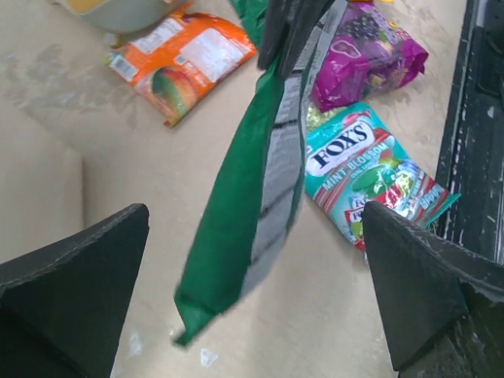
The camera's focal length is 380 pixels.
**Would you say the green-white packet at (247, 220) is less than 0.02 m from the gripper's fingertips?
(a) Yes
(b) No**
b

